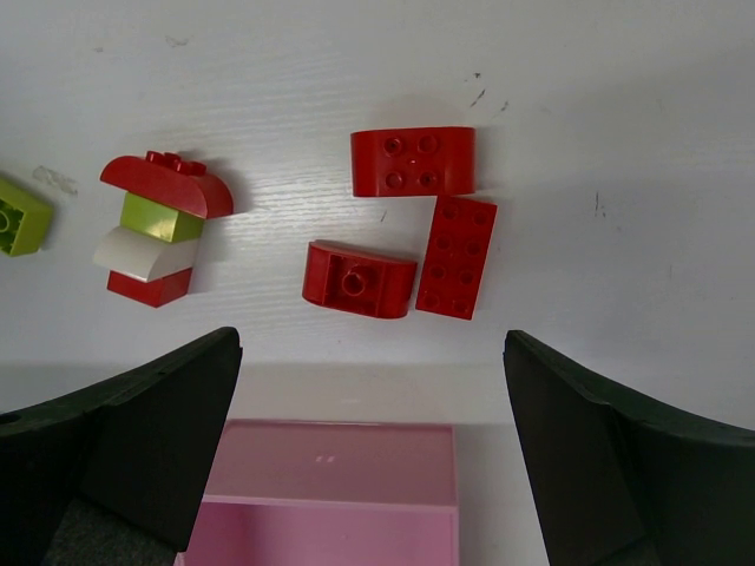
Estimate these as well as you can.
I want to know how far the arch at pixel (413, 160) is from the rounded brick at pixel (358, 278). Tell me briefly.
Approximately 7.5 cm.
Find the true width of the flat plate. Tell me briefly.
3.2 cm wide.
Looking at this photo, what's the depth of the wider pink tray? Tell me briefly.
22.5 cm or so.
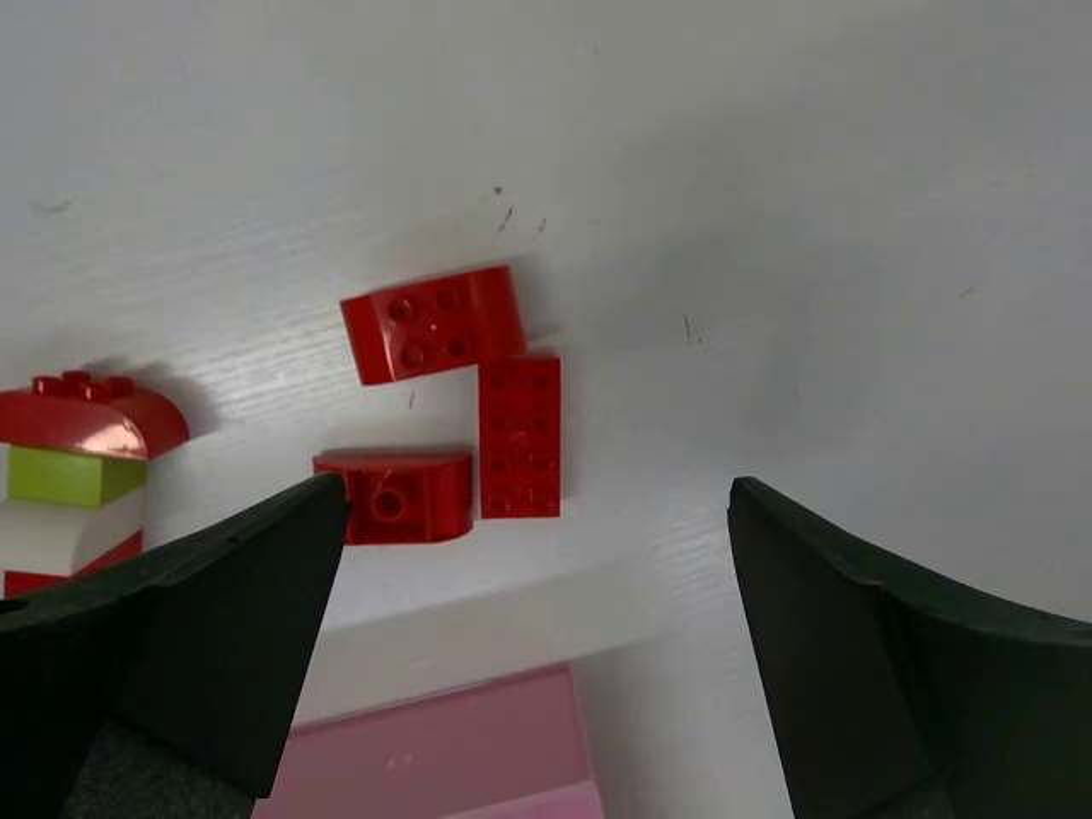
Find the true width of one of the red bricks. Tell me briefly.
3.1 cm wide.
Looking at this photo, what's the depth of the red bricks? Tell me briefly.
25.6 cm or so.
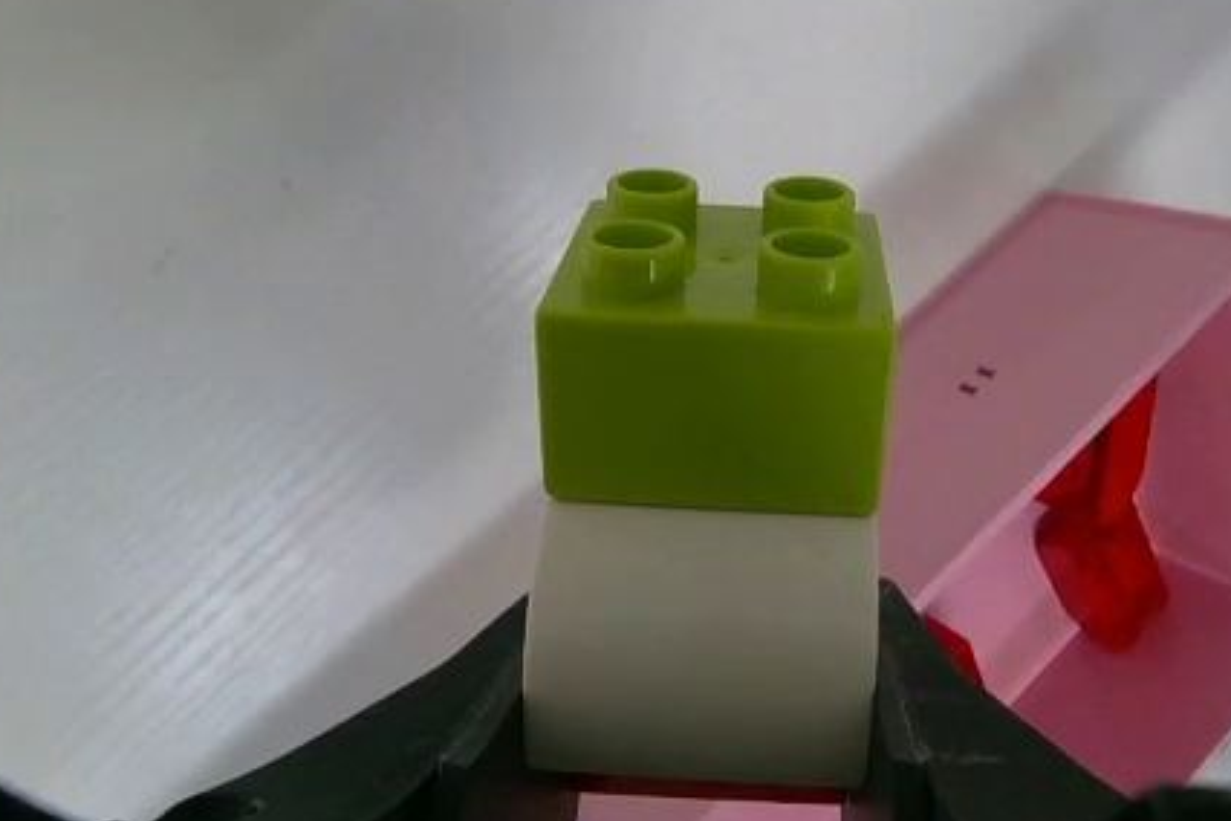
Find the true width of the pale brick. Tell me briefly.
3.1 cm wide.
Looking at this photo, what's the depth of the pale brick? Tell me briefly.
10.3 cm or so.
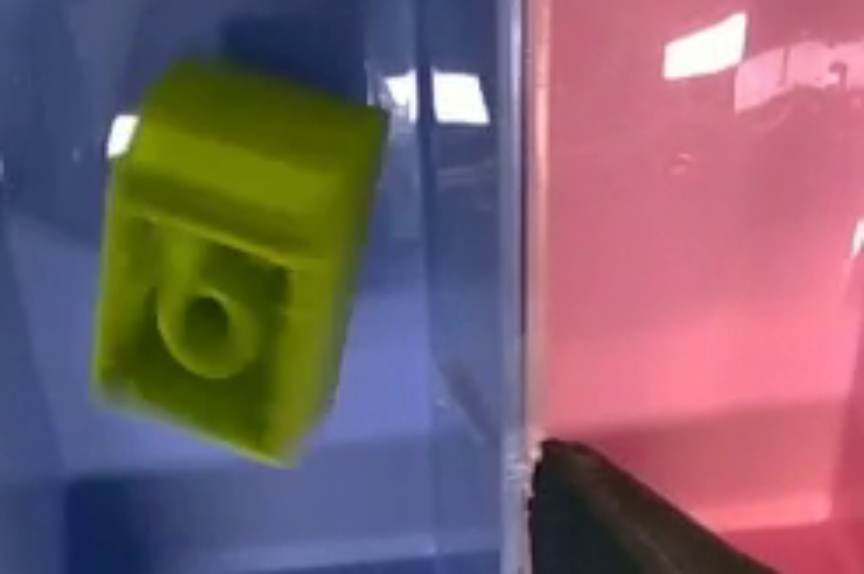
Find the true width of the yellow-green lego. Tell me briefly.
3.4 cm wide.
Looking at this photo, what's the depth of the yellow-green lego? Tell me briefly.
18.9 cm or so.
